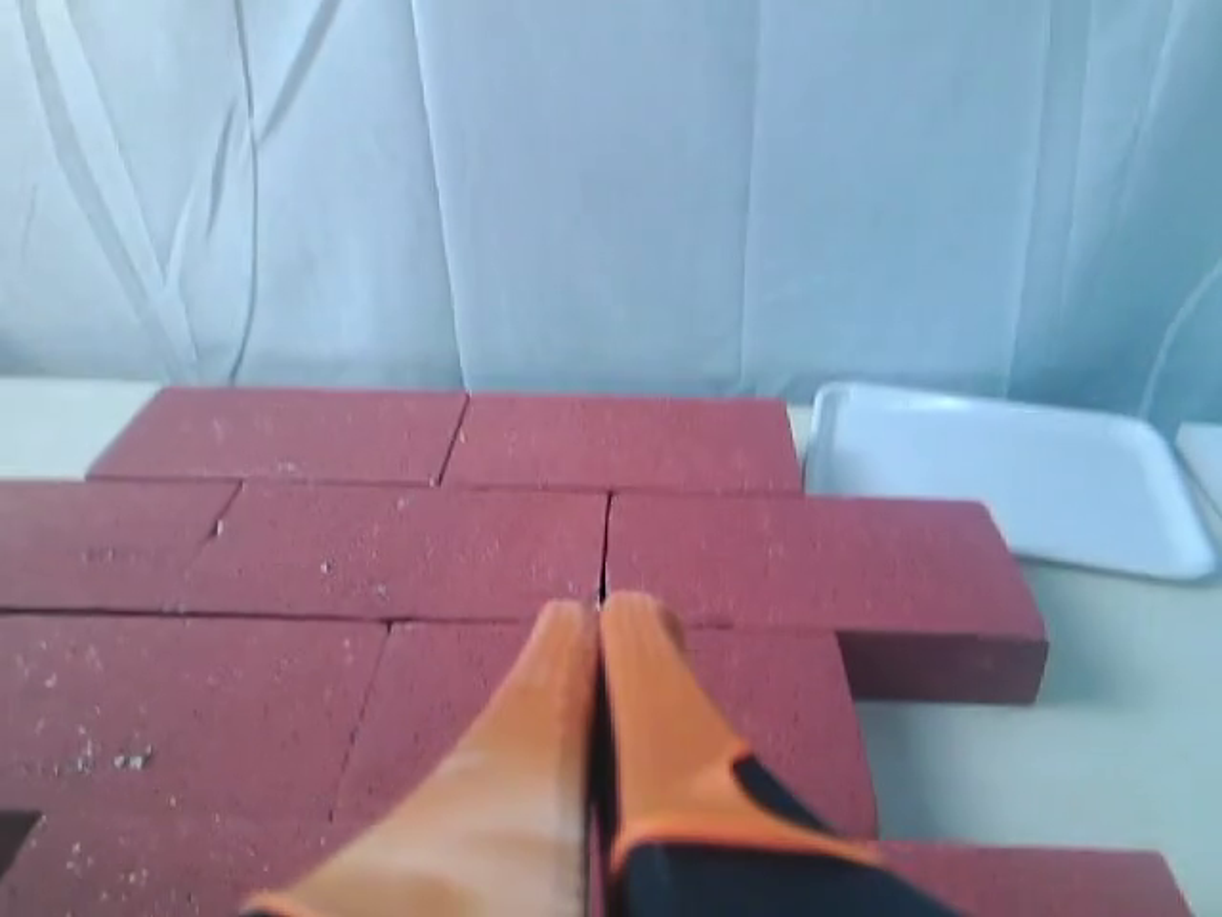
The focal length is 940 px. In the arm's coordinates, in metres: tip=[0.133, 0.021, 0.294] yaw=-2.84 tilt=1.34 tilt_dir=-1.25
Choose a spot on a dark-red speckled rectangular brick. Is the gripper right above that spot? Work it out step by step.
Dark-red speckled rectangular brick: at (923, 593)
Spot straight below the gripper: below the picture
Offset right in the picture: about 0.167 m
Offset up in the picture: about 0.298 m
Picture right, in the arm's axes = (cos(yaw), sin(yaw)) = (cos(-2.84), sin(-2.84)) = (-0.955, -0.297)
Picture up, in the arm's axes = (-sin(yaw), cos(yaw)) = (0.297, -0.955)
Move = offset right * picture right + offset up * picture up = 0.167 * (-0.955, -0.297) + 0.298 * (0.297, -0.955) = (-0.071, -0.334) m
New position = tip + move = (0.133, 0.021) + (-0.071, -0.334) = (0.062, -0.313) m
Distance to move = sqrt((-0.071)^2 + (-0.334)^2) = 0.341 m
Lined up (within 0.02 m)? 0.341 >= 0.02, so no
